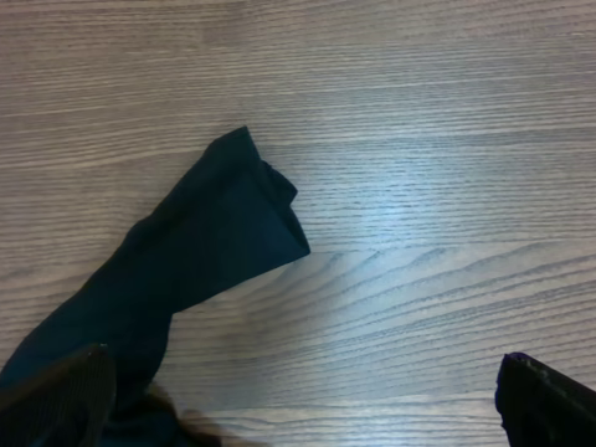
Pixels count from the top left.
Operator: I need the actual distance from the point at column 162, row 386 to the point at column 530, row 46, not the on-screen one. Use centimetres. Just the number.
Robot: 41.1
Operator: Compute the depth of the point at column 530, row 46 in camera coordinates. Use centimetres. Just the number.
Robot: 32.7
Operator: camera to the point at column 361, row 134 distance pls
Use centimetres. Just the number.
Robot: 32.7
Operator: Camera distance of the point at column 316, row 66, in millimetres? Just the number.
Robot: 328
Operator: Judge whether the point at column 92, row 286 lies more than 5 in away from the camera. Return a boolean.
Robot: True
